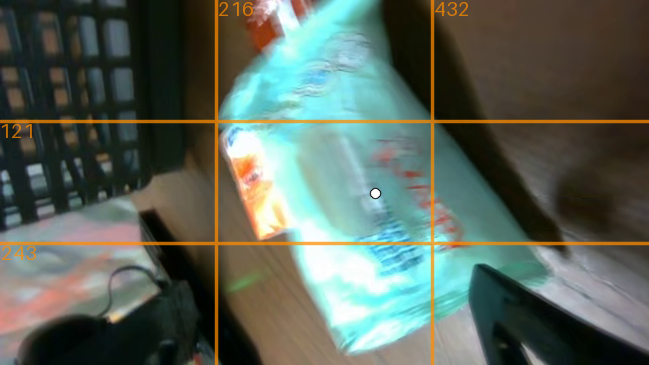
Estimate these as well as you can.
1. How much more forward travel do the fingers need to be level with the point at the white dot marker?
about 2.6 cm
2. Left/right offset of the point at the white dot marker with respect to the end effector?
right: 1.8 cm
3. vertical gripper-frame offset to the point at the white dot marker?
up: 2.2 cm
